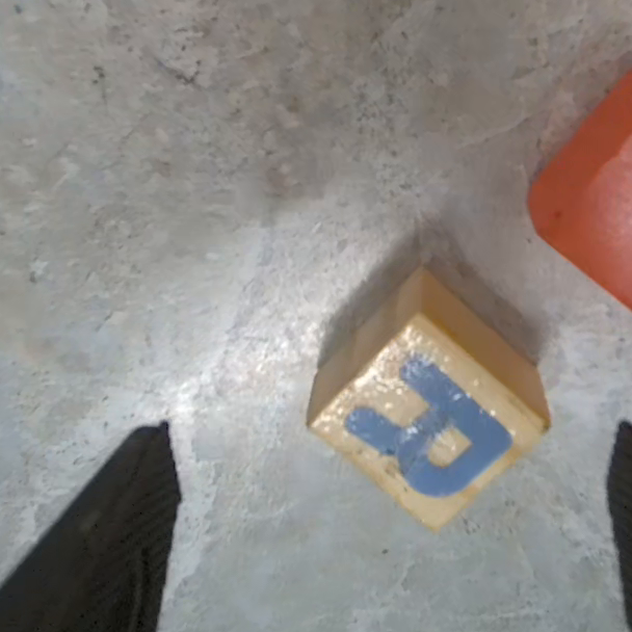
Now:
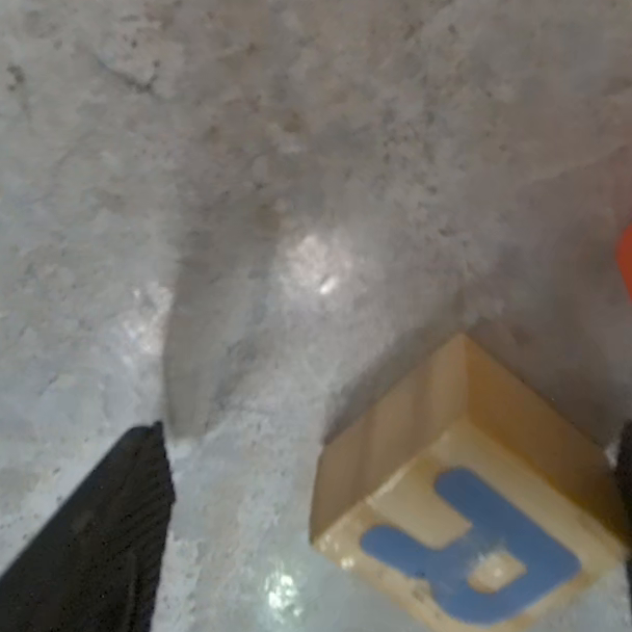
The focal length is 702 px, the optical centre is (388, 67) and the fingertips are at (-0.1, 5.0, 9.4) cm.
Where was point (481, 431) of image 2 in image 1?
[436, 327]
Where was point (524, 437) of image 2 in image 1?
[469, 338]
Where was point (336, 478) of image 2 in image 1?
[326, 384]
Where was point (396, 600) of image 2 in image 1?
[372, 476]
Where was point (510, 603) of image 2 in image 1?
[460, 476]
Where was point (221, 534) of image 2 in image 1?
[233, 455]
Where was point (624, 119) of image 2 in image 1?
[527, 97]
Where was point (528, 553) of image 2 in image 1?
[472, 430]
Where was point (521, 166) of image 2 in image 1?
[457, 134]
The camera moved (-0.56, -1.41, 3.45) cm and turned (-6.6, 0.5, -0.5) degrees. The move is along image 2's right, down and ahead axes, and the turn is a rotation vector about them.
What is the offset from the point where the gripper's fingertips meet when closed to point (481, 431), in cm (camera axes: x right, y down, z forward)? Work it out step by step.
Match in image 1: (436, 327)
Lens distortion: small
Corrected for the turn = (436, 327) rotated by (6.6, -0.5, 0.5) degrees = (426, 239)
Shift in y = 239 − 431 = -192 px
Pixels from centre = 239 − 67 = 172 px
Depth = (focal length × move down − pixels from centre × move ahead) ÷ shift = (702 × (-1.41) − 172 × 3.45) ÷ (-192) = (-989.82 − 593.4) ÷ (-192) = -1583.22 ÷ (-192) = 8.2 cm
Right of the camera ≈ 1.1 cm
Down from the camera ≈ 4.0 cm
Offset = (right, down, depth) − fingertips = (1.1, 4.0, 8.2) − (-0.1, 5.0, 9.4) = (1.2, -1.0, -1.2) cm
Would closing now pinch that exact spot? maybe
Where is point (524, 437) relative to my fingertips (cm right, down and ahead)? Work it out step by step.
Match in image 1: (469, 338)
Lens distortion: small
Corrected for the turn = (469, 338) rotated by (6.6, -0.5, 0.5) degrees = (458, 249)
Shift in y = 249 − 437 = -188 px
Pixels from centre = 249 − 67 = 182 px
Depth = (focal length × move down − pixels from centre × move ahead) ÷ shift = (702 × (-1.41) − 182 × 3.45) ÷ (-188) = (-989.82 − 627.9) ÷ (-188) = -1617.72 ÷ (-188) = 8.6 cm
Right of the camera ≈ 1.7 cm
Down from the camera ≈ 4.2 cm
Offset = (right, down, depth) − fingertips = (1.7, 4.2, 8.6) − (-0.1, 5.0, 9.4) = (1.8, -0.8, -0.8) cm
Would closing now pinch that exact spot? maybe
